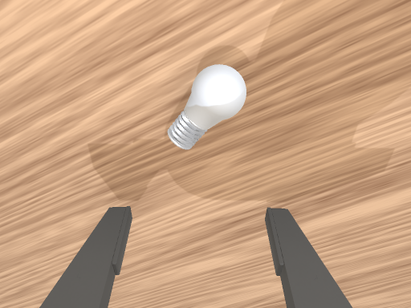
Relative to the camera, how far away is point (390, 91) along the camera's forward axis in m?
0.122

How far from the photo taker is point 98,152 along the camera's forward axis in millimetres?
139

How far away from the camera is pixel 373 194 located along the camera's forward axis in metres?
0.154

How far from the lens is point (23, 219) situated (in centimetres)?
16.4

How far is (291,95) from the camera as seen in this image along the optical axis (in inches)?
4.82

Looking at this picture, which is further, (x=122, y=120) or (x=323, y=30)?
(x=122, y=120)

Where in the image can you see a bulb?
[209, 104]

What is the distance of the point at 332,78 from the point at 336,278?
137 mm

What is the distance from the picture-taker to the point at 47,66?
0.378 feet

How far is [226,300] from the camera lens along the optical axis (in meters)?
0.211

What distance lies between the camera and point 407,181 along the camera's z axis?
14.9cm

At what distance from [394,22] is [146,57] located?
0.283 ft

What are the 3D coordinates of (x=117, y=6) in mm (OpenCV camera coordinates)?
(-29, -49, 104)

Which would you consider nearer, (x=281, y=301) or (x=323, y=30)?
(x=323, y=30)

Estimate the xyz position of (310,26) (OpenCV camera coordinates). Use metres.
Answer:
(0.036, -0.044, 0.107)

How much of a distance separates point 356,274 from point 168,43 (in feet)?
0.579

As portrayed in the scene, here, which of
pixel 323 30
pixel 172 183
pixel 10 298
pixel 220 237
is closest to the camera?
pixel 323 30

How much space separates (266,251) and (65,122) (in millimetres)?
127
